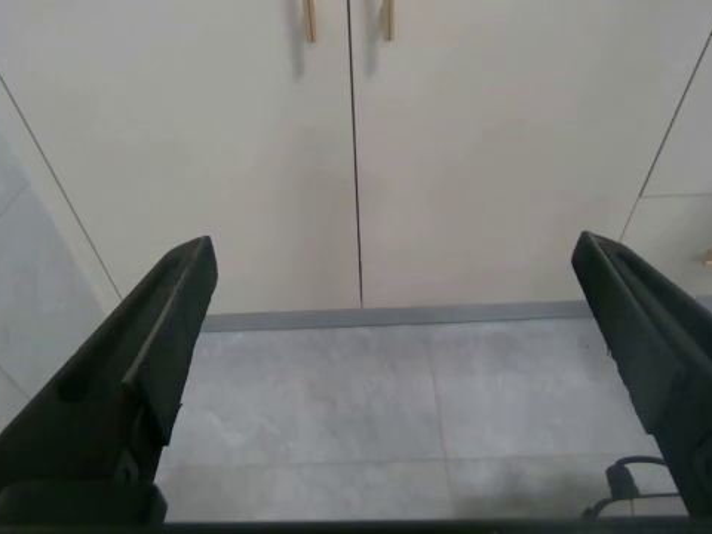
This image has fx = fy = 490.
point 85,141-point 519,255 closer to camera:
Point 85,141.
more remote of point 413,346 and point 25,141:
Point 413,346.
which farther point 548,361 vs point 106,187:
Point 548,361.
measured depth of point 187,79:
575 mm.
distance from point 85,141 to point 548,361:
844 mm.
